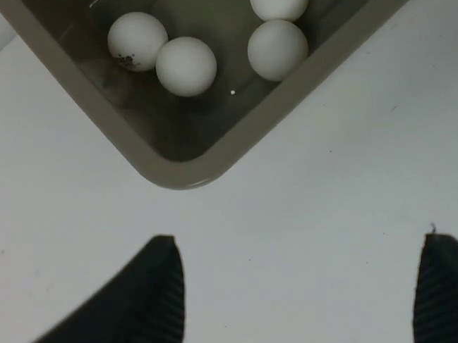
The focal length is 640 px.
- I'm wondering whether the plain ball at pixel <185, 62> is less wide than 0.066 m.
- yes
